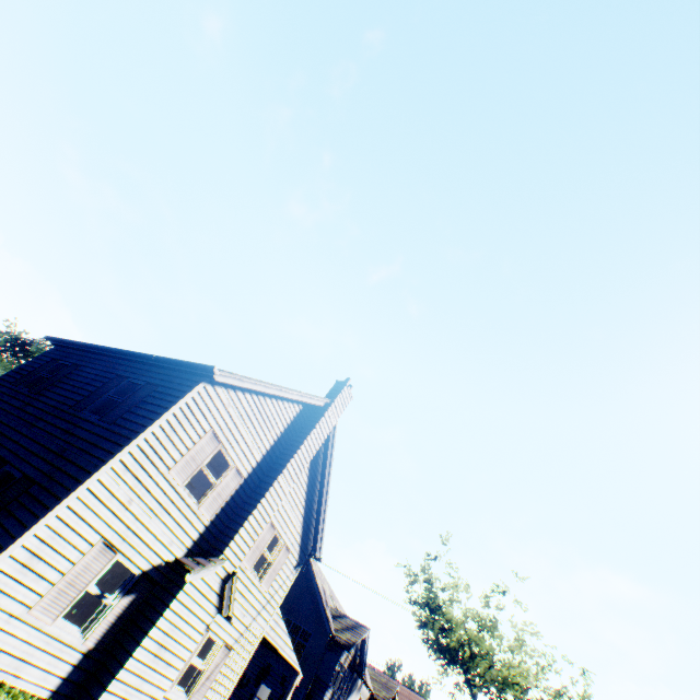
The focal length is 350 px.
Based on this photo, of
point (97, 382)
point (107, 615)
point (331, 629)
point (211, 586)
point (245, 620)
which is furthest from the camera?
point (331, 629)

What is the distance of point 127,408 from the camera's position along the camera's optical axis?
9828 mm

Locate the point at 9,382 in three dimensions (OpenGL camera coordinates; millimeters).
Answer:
(-12959, -1227, -13312)

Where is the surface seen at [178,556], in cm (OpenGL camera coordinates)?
(-488, -588, -998)

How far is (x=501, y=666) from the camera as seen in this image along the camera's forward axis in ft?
86.9

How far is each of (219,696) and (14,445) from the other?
10.5m

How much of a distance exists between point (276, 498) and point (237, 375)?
16.3ft

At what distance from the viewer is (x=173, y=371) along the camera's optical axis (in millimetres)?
11047

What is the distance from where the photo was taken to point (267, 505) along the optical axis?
1212 cm

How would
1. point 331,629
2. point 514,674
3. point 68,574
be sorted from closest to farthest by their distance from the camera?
point 68,574
point 331,629
point 514,674

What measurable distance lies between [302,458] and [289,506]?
228 centimetres

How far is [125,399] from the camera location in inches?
404

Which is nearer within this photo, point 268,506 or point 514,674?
point 268,506

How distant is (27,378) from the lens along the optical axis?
43.0 ft

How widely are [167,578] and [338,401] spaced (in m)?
8.39

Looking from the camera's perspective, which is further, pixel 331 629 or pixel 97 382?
pixel 331 629

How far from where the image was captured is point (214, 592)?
10484 mm

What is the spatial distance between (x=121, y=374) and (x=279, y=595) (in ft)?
34.8

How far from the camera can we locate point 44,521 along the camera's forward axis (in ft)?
23.5

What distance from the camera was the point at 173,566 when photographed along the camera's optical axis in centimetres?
950

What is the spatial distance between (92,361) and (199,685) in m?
11.5

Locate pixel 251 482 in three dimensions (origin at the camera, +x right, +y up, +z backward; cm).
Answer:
(-344, -462, -1218)

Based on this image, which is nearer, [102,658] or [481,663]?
[102,658]
